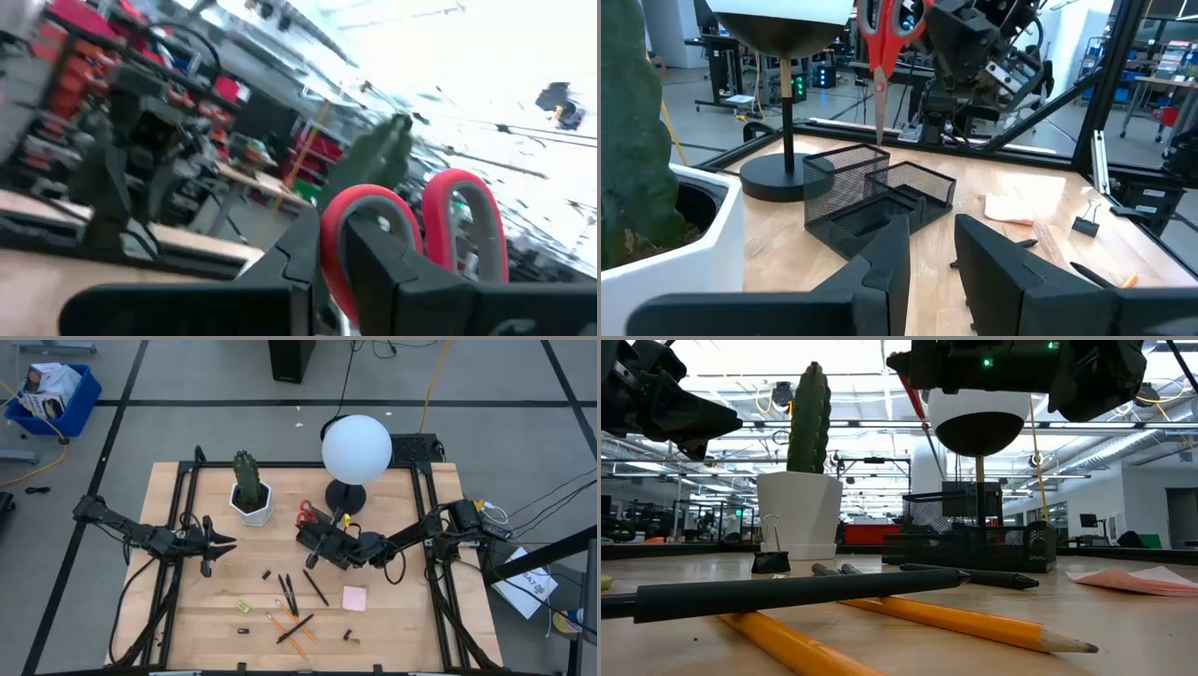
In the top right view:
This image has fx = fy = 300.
lateral/vertical alignment correction for the red-handled scissors at pixel <880, 42>
Report lengths in centimeters. Roughly is fine. Answer: left by 3, up by 7
Suppose you drive the end effector forward by 30 cm. Would you still come up short of the red-handled scissors at pixel <880, 42>? Answer: no
